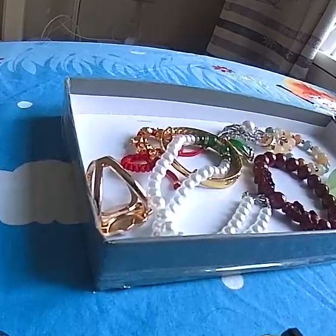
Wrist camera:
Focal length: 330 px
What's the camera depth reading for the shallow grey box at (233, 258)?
15.0cm
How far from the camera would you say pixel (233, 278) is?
16.1cm
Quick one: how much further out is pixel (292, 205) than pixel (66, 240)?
5.2cm
